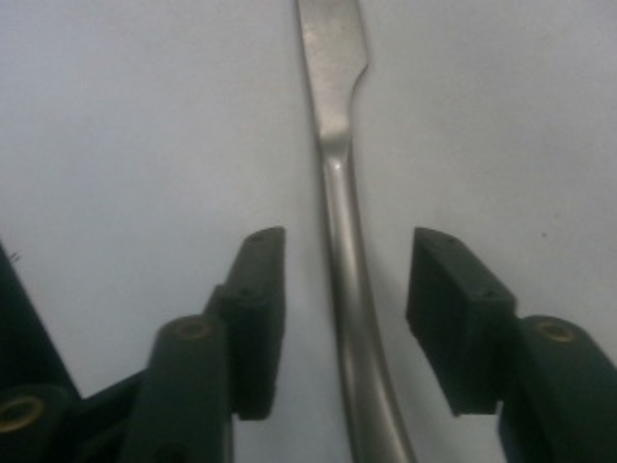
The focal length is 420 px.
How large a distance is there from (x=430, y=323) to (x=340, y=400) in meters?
0.052

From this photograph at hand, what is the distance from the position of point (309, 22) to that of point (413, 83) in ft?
0.134

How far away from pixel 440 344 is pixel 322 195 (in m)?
0.063

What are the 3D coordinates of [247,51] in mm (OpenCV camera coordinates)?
(-20, -60, 140)

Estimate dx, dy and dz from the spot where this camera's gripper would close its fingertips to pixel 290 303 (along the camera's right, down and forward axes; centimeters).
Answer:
(-1.5, 1.6, 1.6)

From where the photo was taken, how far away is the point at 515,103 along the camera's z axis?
0.437 feet

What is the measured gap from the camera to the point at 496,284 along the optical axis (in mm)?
75

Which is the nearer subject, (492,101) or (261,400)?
(261,400)

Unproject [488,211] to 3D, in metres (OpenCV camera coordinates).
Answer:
(0.056, -0.006, 0.130)

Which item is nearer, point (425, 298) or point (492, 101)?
point (425, 298)

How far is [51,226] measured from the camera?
13.5 centimetres

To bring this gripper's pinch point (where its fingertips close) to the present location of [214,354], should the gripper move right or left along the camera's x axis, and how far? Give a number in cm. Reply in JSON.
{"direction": "left", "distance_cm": 2.3}

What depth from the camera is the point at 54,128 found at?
0.456 ft

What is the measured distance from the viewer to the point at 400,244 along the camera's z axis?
130 mm

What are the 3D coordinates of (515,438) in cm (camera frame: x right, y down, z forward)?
(3.2, 3.2, 6.3)

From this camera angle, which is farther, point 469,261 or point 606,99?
point 606,99

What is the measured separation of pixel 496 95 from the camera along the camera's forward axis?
13.4cm

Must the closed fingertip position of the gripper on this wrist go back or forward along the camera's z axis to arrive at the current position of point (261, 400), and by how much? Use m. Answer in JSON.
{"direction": "back", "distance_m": 0.036}

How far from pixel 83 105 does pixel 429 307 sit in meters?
0.127

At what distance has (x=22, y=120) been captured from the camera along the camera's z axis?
140mm

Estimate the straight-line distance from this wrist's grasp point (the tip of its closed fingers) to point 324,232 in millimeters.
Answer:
20

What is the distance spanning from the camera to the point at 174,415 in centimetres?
5.2

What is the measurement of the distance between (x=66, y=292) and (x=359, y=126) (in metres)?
0.107

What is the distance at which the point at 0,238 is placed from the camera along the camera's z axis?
0.443 ft

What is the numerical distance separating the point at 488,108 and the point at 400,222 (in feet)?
0.153
